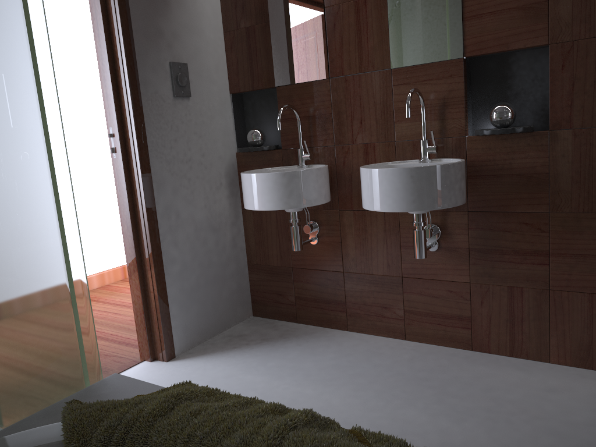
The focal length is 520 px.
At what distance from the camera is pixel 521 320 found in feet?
7.12

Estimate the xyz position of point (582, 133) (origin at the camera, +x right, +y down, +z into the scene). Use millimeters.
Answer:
(1059, -334, 1919)

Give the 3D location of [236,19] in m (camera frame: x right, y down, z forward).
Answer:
(-0.32, -1.06, 2.69)

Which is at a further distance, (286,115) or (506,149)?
(286,115)

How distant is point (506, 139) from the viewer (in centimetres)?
207

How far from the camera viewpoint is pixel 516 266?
7.02ft

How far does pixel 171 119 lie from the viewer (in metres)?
2.47

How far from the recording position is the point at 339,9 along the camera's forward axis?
93.0 inches

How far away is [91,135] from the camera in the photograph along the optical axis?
389 cm

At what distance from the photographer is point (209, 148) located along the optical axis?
106 inches

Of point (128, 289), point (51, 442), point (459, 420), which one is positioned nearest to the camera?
point (51, 442)

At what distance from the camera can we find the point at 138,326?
8.20 feet

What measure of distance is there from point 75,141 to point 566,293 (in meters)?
3.32

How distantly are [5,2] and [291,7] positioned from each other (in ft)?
5.30

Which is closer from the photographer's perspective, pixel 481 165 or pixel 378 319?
pixel 481 165

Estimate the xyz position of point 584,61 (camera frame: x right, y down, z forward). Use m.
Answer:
(1.04, -0.59, 1.87)

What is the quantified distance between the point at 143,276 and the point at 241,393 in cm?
75

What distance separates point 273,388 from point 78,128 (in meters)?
2.64

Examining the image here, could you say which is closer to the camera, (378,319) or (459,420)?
(459,420)

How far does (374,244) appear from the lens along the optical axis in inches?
98.0

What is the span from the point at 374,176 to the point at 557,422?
1055 mm

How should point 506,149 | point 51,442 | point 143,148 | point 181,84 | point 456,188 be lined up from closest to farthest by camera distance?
point 51,442 → point 456,188 → point 506,149 → point 143,148 → point 181,84

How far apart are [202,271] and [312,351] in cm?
70
